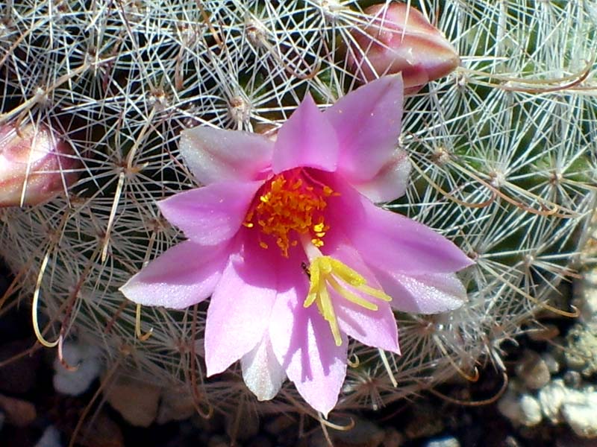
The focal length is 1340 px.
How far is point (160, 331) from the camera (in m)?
0.120
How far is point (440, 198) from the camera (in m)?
0.111
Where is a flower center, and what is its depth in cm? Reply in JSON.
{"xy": [290, 209], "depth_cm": 10.2}
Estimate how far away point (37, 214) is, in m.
0.112
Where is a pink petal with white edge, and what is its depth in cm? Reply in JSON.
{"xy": [308, 349], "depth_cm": 10.2}
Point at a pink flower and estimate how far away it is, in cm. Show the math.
Pixel: (300, 245)
Endpoints: (207, 373), (401, 81)
Apparent size = √((401 − 207)² + (373 − 81)²) = 351 px
Physical size ≈ 2.6 cm
Distance from the camera = focal length × physical size / apparent size = 1340 × 2.6 / 351 = 9.9 cm
